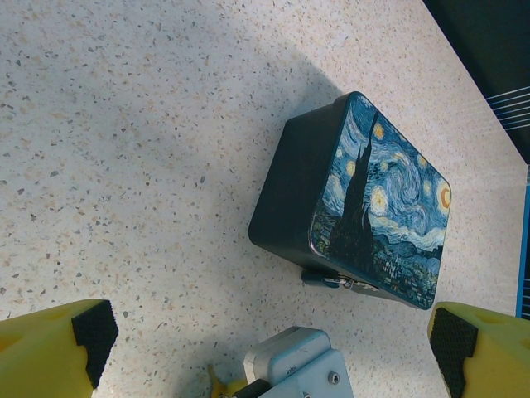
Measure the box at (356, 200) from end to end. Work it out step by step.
Real size ≈ 14.8 cm
Opposite edges: (336, 285), (378, 109)
Size in the image = √((378 - 336)² + (285 - 109)²) = 181 px
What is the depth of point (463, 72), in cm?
54.3
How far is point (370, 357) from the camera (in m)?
0.353
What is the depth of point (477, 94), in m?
0.575
